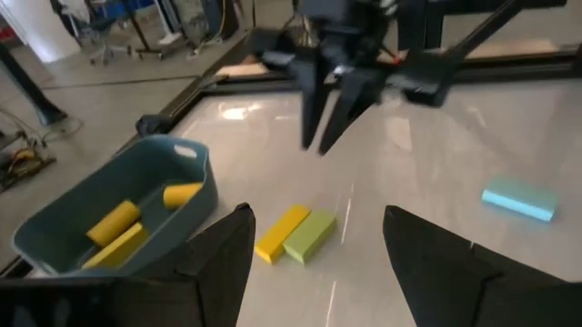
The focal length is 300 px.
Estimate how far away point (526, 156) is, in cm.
36.8
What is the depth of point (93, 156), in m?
2.406
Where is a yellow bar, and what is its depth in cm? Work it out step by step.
Location: (269, 245)
Edges: (262, 257), (301, 205)
Size in pixels = √((301 - 262)² + (257 - 205)²) = 65 px
Actual size ≈ 7.6 cm
Distance = focal length · actual size / size in pixels = 300 · 7.6 / 65 = 35.1 cm
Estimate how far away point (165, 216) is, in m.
0.408
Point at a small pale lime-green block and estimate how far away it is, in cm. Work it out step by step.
Location: (312, 232)
Edges: (291, 256), (329, 213)
Size in pixels = √((329 - 291)² + (256 - 213)²) = 57 px
Actual size ≈ 6.5 cm
Distance = focal length · actual size / size in pixels = 300 · 6.5 / 57 = 34.2 cm
